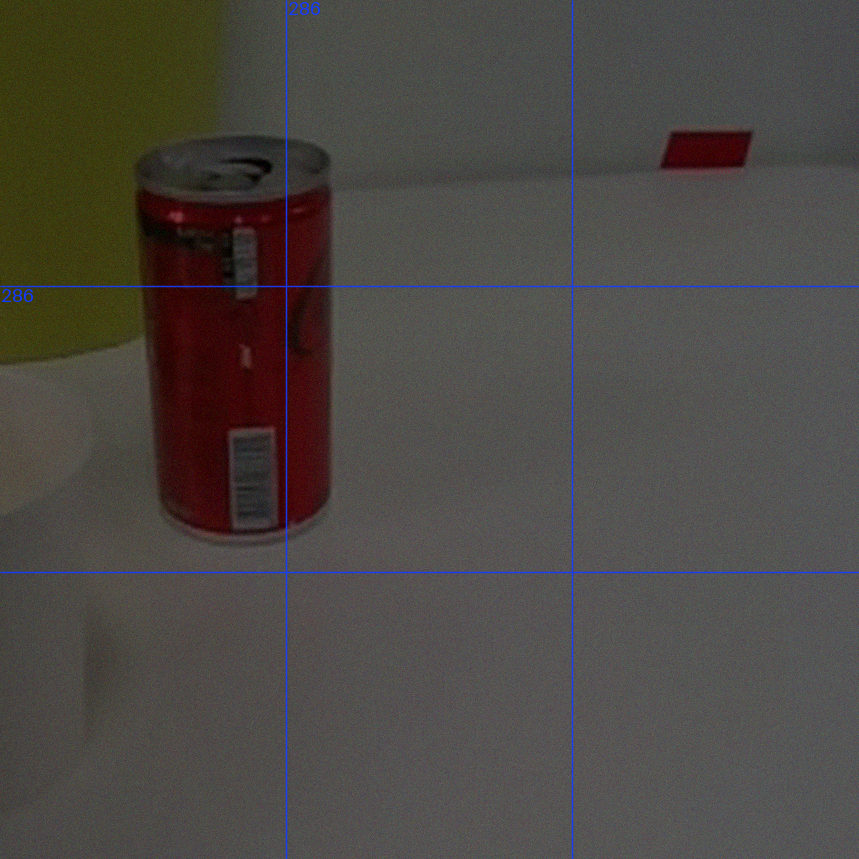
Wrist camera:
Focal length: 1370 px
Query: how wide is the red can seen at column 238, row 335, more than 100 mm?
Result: No
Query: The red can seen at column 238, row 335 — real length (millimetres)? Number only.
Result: 111
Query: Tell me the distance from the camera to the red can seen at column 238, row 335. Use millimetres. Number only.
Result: 357
